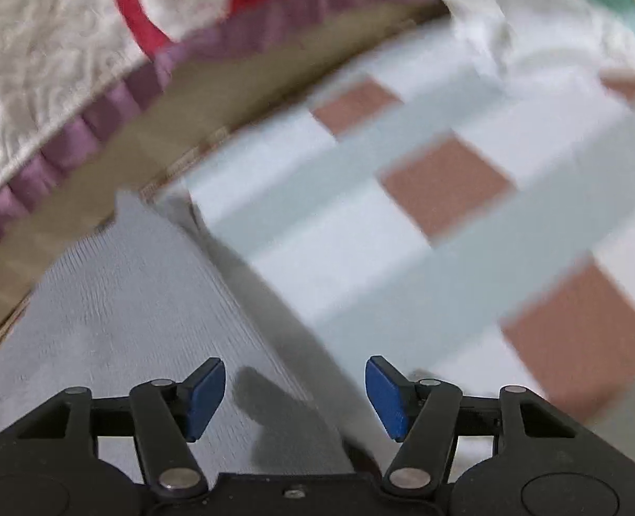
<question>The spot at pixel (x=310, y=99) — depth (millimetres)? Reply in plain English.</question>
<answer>In camera coordinates, the spot at pixel (x=310, y=99) has a depth of 364 millimetres.</answer>
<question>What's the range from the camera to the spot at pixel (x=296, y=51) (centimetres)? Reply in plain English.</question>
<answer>From where the picture was taken, the spot at pixel (x=296, y=51) is about 36.0 centimetres away.</answer>
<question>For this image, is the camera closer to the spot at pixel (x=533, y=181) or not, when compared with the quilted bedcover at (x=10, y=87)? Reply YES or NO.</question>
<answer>YES</answer>
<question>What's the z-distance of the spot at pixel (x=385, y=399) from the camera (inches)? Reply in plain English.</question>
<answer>The estimated depth of the spot at pixel (x=385, y=399) from the camera is 4.4 inches.</answer>
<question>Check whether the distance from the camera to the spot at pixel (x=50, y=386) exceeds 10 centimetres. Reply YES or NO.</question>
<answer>YES</answer>
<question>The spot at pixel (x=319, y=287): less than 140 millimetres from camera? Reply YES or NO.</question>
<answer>NO</answer>
